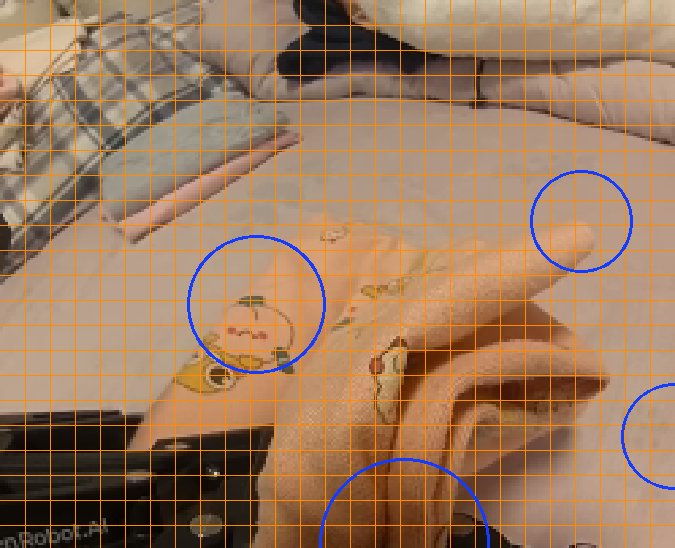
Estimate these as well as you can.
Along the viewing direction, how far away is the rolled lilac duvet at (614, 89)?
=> about 398 mm
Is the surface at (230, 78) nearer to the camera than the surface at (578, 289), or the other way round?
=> the surface at (578, 289)
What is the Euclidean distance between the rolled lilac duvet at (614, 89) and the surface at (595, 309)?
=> about 329 mm
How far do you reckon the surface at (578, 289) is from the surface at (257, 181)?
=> about 380 mm
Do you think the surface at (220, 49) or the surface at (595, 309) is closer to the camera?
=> the surface at (595, 309)
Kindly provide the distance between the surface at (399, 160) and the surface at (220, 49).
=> about 553 mm
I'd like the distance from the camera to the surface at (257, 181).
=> about 512 mm
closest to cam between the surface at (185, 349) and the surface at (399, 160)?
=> the surface at (185, 349)
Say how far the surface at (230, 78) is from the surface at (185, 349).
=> about 689 mm
